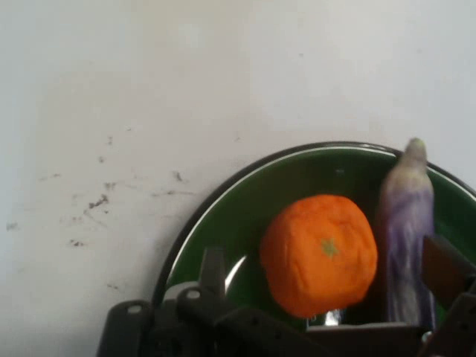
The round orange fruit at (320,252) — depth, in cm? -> 22.6
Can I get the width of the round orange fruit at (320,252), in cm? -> 6.2
